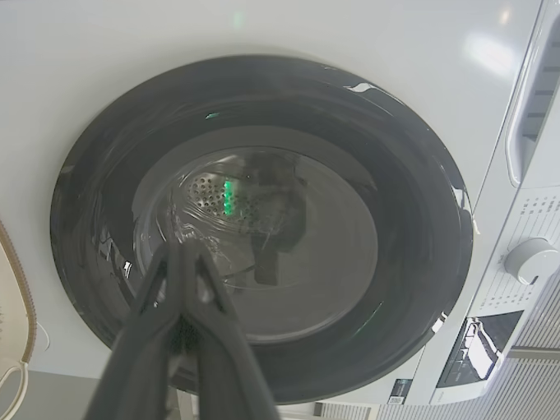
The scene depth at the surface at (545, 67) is 37.8 centimetres.
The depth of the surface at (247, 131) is 39.9 centimetres.
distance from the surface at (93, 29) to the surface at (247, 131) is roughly 17.5 centimetres
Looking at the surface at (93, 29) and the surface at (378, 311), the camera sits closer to the surface at (93, 29).
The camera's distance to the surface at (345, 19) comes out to 34.5 centimetres.
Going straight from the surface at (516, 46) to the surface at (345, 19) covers 14.1 centimetres.
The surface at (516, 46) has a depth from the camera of 36.5 centimetres.
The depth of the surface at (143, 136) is 37.3 centimetres.
